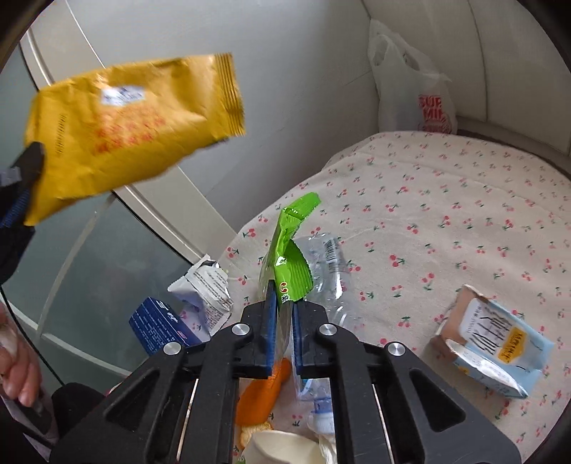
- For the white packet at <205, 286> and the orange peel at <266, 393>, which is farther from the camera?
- the white packet
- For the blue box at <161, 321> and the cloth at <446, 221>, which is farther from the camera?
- the blue box
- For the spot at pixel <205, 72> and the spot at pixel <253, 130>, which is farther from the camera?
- the spot at pixel <253, 130>
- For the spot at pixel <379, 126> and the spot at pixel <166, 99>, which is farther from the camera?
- the spot at pixel <379, 126>
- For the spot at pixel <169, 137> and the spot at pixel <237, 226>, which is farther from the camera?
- the spot at pixel <237, 226>
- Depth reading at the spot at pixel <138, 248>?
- 266 millimeters
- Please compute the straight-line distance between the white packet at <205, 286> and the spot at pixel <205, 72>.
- 241 millimeters
